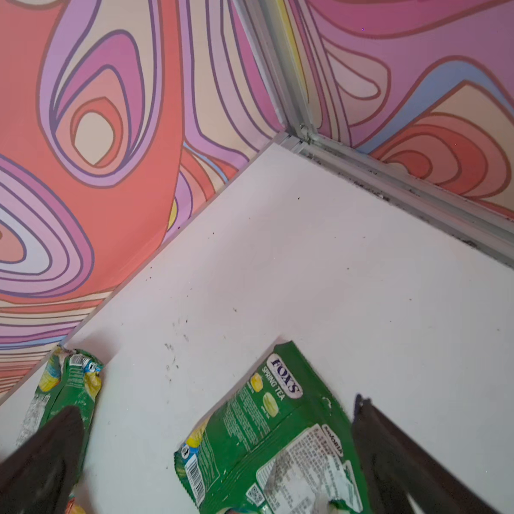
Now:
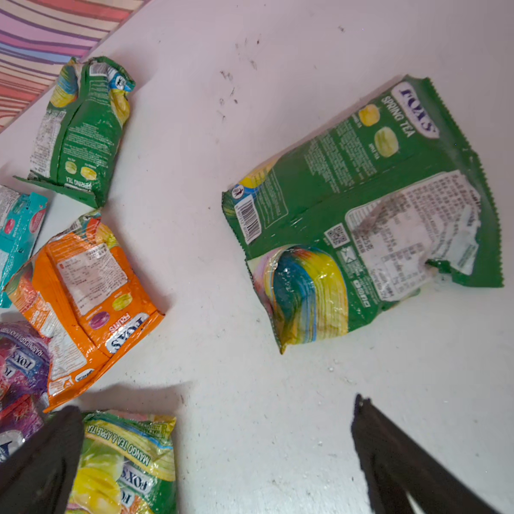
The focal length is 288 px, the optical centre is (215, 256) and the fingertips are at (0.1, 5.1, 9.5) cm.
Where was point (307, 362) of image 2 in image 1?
out of view
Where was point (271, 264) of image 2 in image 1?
out of view
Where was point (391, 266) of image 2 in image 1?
out of view
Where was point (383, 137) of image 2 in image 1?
[267, 401]
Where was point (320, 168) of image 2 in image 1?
[234, 430]
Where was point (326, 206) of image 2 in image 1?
[243, 466]
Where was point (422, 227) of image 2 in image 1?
[305, 482]
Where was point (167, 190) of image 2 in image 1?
[132, 455]
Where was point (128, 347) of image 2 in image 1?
out of view
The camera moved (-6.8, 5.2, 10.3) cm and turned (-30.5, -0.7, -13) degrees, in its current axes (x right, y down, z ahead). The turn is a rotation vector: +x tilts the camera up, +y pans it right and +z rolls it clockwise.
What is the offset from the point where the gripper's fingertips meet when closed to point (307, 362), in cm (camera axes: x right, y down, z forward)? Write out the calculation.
Same point in image 1: out of view, so can't triangulate
Estimated depth ≈ 20.9 cm
Right of the camera ≈ 6.7 cm
Down from the camera ≈ 7.2 cm
From the fingertips = (right, down, depth) - fingertips = (6.7, 7.2, 20.9) - (0.1, 5.1, 9.5) = (6.6, 2.1, 11.4) cm
Between the fingers? no
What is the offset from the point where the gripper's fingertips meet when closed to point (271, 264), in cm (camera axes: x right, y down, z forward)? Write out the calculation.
Same point in image 1: out of view, so can't triangulate
Estimated depth ≈ 20.8 cm
Right of the camera = (x - centre x) · depth / focal length = (271 - 215) · 20.8 / 288 = 4.0 cm
Down from the camera = (y - centre y) · depth / focal length = (264 - 256) · 20.8 / 288 = 0.6 cm
From the fingertips = (right, down, depth) - fingertips = (4.0, 0.6, 20.8) - (0.1, 5.1, 9.5) = (3.9, -4.5, 11.3) cm
Between the fingers? no
